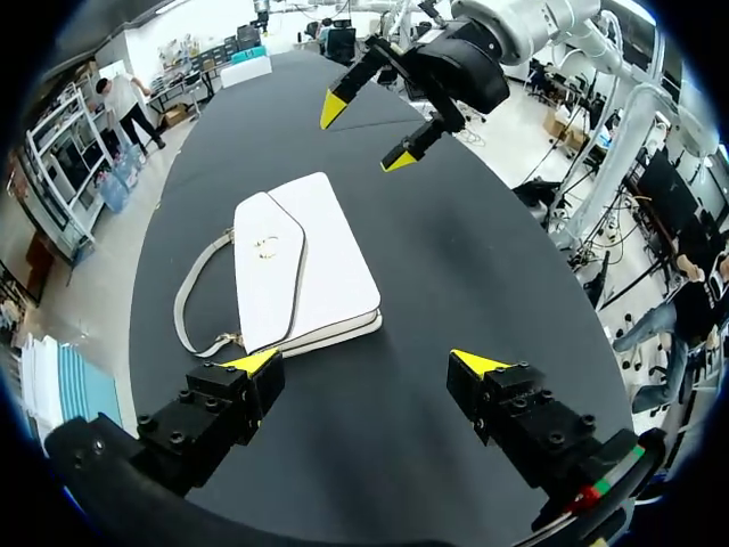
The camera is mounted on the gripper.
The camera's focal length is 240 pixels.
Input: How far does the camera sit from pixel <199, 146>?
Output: 50.3 centimetres
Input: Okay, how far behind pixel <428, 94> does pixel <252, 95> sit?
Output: 53.9 centimetres
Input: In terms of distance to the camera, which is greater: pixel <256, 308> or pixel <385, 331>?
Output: pixel <385, 331>
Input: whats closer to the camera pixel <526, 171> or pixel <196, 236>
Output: pixel <196, 236>
